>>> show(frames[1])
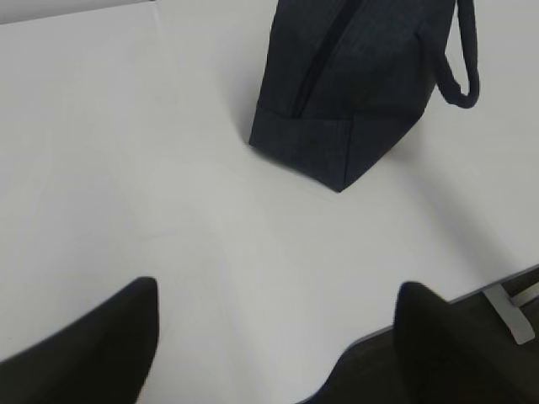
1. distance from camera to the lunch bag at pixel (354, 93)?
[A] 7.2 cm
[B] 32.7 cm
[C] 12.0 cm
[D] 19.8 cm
[B] 32.7 cm
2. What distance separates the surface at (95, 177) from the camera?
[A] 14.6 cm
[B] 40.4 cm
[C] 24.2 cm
[B] 40.4 cm
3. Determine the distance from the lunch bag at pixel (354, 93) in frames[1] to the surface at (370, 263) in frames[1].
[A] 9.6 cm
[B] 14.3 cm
[B] 14.3 cm
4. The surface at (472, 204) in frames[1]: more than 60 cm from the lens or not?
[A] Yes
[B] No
[B] No
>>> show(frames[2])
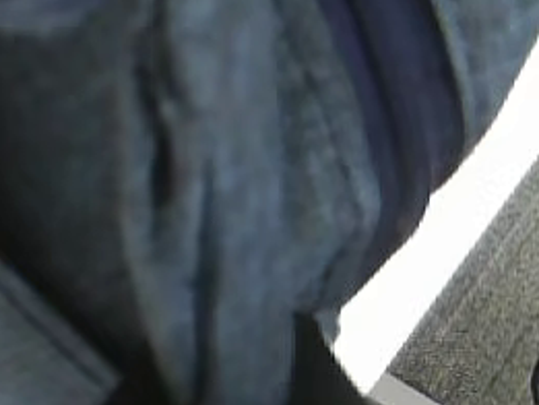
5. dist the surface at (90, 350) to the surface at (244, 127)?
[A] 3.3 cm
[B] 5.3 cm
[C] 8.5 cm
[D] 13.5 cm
[A] 3.3 cm
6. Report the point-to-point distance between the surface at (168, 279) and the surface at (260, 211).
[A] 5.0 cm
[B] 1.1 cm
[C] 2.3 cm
[B] 1.1 cm
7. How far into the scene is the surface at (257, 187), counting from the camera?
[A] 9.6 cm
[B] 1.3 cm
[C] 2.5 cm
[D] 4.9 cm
[A] 9.6 cm
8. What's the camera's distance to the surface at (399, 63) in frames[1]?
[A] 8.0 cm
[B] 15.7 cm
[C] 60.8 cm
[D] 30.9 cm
[D] 30.9 cm
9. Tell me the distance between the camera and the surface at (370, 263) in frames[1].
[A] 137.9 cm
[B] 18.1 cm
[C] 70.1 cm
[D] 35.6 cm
[D] 35.6 cm
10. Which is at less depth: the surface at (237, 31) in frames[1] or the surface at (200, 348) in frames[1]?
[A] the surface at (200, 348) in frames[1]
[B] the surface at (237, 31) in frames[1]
[A] the surface at (200, 348) in frames[1]
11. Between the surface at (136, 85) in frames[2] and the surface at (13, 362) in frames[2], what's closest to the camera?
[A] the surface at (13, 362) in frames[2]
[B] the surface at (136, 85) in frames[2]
[B] the surface at (136, 85) in frames[2]
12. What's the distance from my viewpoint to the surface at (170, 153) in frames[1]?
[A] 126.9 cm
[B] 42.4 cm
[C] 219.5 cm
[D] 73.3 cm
[B] 42.4 cm
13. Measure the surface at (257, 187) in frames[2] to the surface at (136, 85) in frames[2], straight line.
1.5 cm
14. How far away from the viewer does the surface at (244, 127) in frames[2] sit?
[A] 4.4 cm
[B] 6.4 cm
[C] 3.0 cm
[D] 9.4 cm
[D] 9.4 cm
